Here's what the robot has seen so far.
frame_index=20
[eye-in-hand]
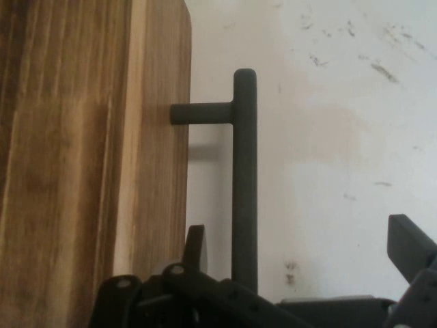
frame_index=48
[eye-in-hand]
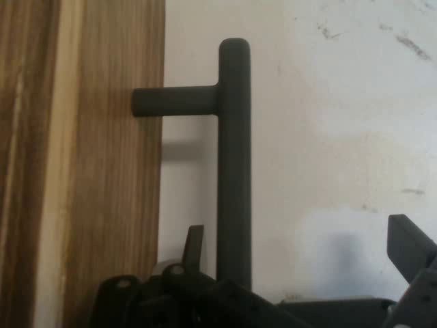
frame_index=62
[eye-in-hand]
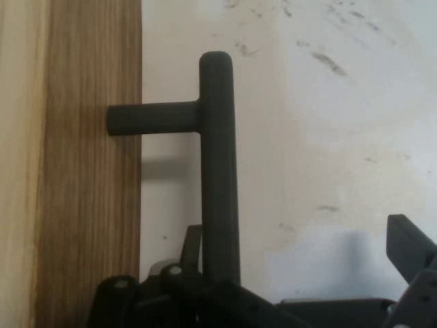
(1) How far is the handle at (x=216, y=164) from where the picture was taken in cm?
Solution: 16.0 centimeters
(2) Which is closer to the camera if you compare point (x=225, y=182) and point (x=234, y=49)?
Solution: Point (x=225, y=182)
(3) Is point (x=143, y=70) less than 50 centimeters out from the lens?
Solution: Yes
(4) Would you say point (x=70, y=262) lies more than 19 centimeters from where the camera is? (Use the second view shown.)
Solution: No
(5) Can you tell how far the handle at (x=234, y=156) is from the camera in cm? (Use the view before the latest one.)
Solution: 17.2 centimeters
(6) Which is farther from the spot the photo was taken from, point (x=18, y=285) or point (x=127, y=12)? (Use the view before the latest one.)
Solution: Point (x=127, y=12)
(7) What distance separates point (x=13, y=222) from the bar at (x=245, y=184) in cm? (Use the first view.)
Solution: 11.9 centimeters
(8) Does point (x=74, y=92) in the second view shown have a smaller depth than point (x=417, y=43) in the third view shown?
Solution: Yes
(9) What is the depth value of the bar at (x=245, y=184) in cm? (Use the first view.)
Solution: 23.5 centimeters
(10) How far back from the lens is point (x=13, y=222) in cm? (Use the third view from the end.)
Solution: 18.8 centimeters
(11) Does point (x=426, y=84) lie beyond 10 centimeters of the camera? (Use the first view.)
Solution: Yes
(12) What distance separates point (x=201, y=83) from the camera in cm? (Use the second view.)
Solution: 25.6 centimeters
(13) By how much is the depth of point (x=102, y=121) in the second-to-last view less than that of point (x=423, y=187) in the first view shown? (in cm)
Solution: 13.2 centimeters
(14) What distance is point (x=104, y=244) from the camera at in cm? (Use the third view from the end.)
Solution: 19.0 centimeters
